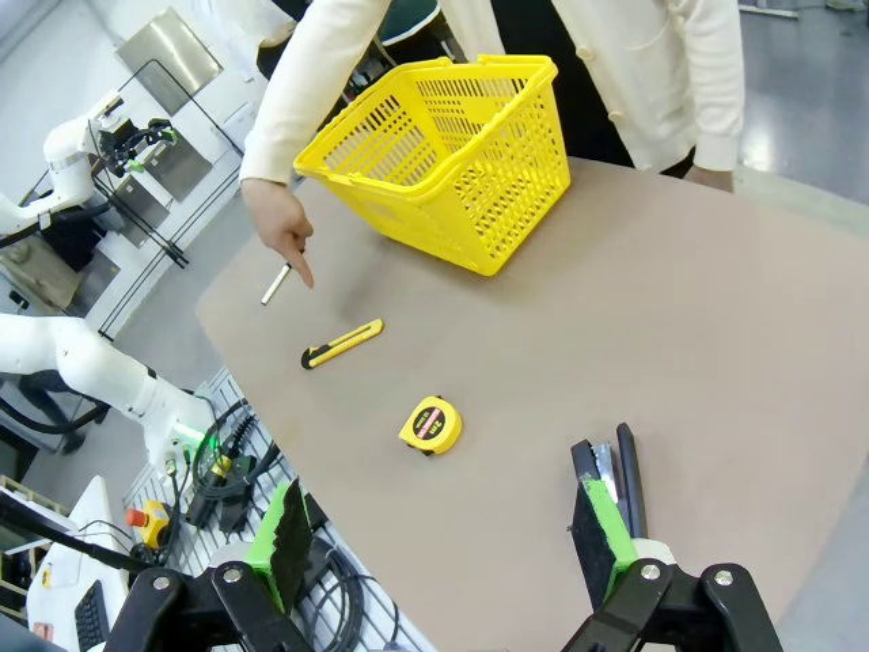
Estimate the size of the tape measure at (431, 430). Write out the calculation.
Real size ≈ 5.8 cm
Edges: (419, 449), (449, 403)
Size in the image = √((449 - 419)² + (449 - 403)²) = 55 px
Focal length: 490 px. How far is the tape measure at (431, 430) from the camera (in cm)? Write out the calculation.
Distance from the camera = focal length · real size / size in the image = 490 · 5.8 / 55 = 51.7 cm
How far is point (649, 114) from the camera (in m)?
0.60
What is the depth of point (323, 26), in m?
0.54
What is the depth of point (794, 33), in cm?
177.3
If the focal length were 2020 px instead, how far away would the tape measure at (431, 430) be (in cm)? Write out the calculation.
Distance from the camera = focal length · real size / size in the image = 2020 · 5.8 / 55 = 213.0 cm
